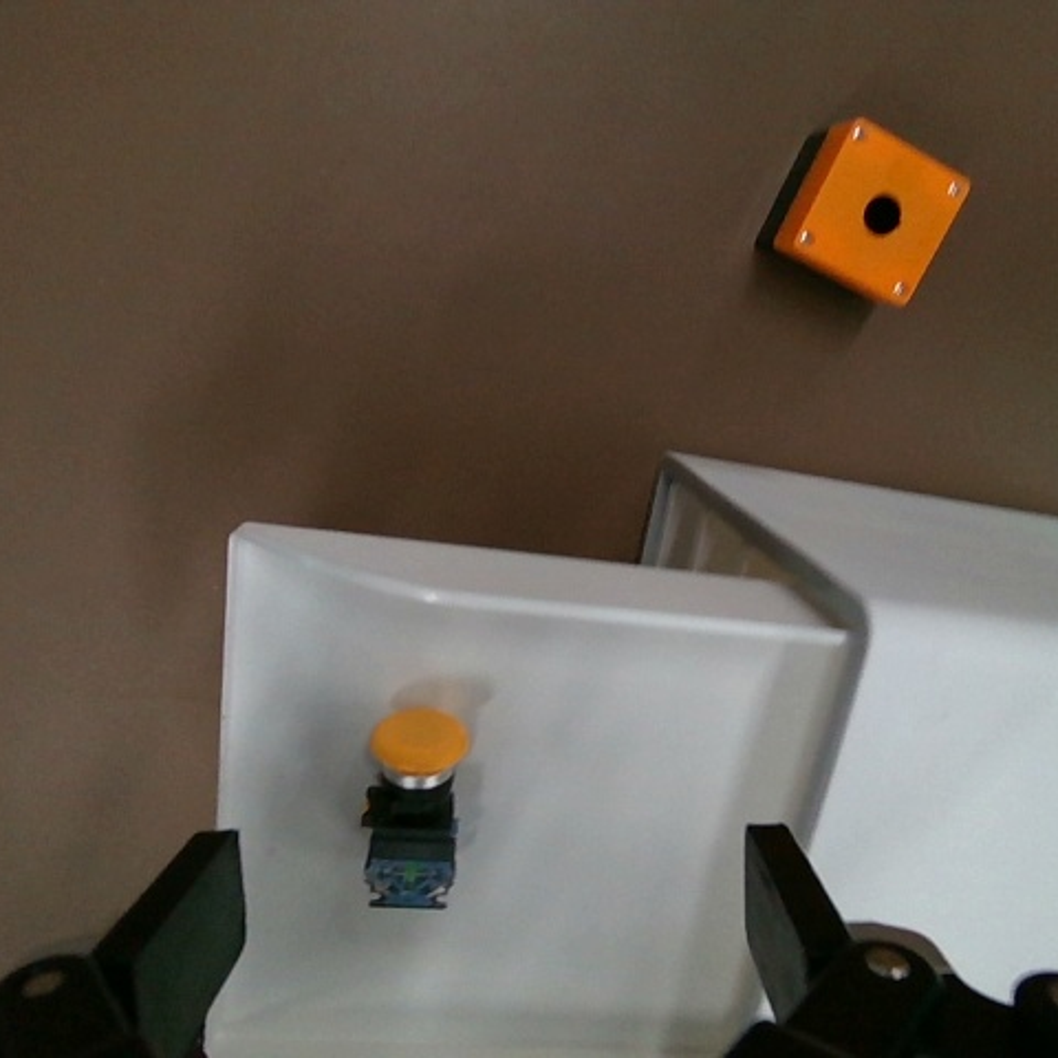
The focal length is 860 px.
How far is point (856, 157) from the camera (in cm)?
45.6
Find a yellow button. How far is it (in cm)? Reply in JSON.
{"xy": [422, 739], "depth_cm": 31.8}
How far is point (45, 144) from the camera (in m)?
0.462
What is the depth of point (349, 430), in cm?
53.4
